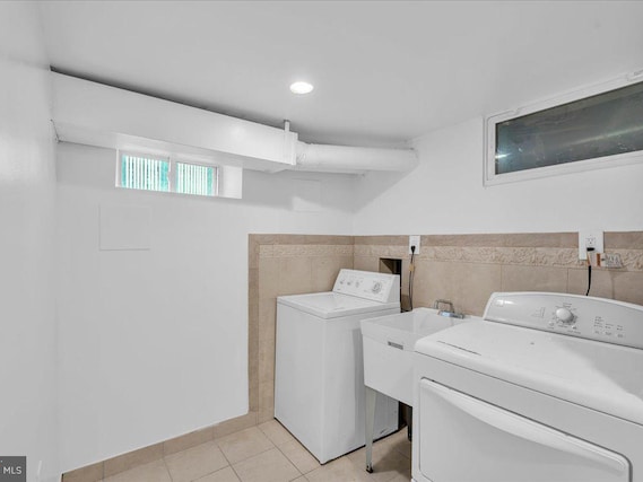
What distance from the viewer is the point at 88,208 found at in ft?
5.80

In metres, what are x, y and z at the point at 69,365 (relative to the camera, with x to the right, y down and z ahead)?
(-1.38, 0.68, 1.73)

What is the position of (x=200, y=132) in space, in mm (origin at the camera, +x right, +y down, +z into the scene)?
(-657, -587, 1739)

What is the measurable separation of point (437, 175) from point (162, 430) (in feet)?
8.14

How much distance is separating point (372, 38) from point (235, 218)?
1465 millimetres

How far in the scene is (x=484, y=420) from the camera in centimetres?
114

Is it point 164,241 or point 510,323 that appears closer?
point 510,323

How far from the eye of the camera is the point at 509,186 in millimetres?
1938

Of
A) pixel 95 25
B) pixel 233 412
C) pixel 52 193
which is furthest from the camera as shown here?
pixel 233 412

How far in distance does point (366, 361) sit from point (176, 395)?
1.25 meters

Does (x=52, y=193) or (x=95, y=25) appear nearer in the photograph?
(x=95, y=25)

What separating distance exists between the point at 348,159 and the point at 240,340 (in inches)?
59.8

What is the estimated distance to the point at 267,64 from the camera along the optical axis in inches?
56.7

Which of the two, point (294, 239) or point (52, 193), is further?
point (294, 239)

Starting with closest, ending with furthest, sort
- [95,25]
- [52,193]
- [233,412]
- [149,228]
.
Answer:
[95,25] < [52,193] < [149,228] < [233,412]

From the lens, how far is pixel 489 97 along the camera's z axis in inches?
71.4

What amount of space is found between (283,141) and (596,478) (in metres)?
1.99

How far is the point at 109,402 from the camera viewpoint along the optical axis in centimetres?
185

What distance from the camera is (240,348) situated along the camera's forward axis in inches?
92.6

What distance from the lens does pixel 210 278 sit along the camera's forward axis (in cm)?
221

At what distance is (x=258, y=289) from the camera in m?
2.43

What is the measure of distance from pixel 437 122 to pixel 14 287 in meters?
2.26

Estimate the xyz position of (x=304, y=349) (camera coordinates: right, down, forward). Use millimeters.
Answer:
(-117, 725, 2173)
